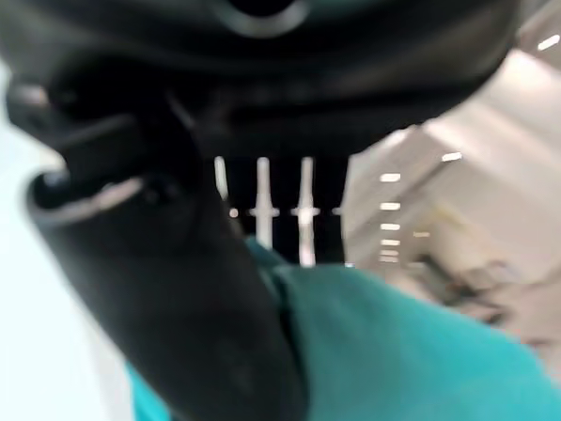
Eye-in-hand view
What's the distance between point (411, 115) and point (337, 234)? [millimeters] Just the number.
69

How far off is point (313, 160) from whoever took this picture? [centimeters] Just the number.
10.1

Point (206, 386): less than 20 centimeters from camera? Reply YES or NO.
YES

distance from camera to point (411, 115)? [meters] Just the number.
0.069

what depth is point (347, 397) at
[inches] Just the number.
3.0

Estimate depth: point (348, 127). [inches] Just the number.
2.7

